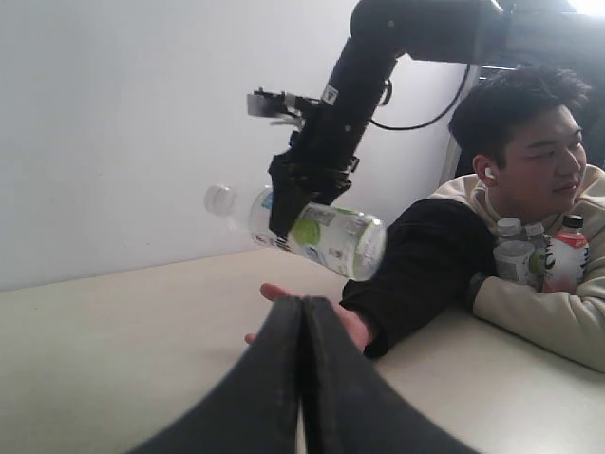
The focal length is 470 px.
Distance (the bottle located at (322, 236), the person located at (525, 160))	43.5 cm
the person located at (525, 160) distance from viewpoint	71.1 cm
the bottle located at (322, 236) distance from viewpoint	43.8 cm
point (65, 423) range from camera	44.6 cm
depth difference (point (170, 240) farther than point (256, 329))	17.3 cm
